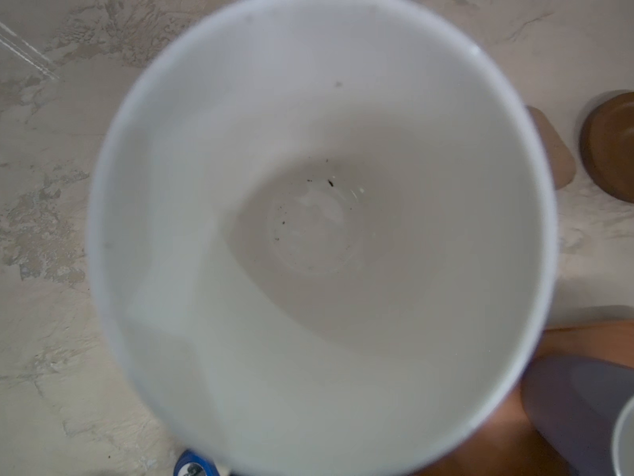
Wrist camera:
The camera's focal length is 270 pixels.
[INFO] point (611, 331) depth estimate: 26.7 centimetres
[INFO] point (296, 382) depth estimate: 7.1 centimetres
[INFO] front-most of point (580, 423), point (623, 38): point (580, 423)
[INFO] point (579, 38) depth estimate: 30.3 centimetres
